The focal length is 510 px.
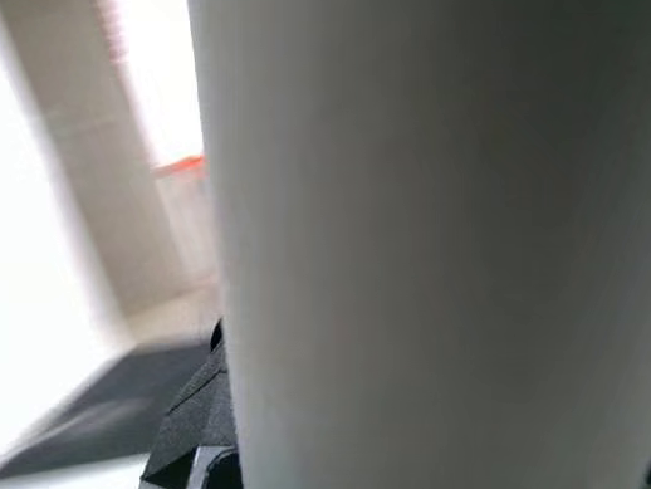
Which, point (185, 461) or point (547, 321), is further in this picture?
point (185, 461)

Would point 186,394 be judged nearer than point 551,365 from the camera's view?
No

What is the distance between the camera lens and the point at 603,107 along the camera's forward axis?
37mm

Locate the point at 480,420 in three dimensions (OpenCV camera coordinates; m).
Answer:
(0.015, 0.017, 0.050)

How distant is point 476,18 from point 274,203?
0.023 meters

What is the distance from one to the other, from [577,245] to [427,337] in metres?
0.015

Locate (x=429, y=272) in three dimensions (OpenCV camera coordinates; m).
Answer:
(0.009, 0.002, 0.043)

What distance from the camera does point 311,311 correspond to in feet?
0.160

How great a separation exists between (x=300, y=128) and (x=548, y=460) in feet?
0.140

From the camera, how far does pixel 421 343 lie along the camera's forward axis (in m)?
0.046

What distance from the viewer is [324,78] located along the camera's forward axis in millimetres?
39

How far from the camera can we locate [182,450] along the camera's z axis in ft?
0.217

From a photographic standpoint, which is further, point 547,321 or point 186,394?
point 186,394

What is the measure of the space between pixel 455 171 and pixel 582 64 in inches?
0.46

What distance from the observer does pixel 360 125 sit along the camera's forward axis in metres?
0.040

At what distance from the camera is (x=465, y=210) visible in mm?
40

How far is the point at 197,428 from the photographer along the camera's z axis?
0.068 m

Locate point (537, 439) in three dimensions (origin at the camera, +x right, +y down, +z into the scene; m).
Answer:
(0.021, 0.020, 0.051)

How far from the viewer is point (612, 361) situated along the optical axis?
0.159ft
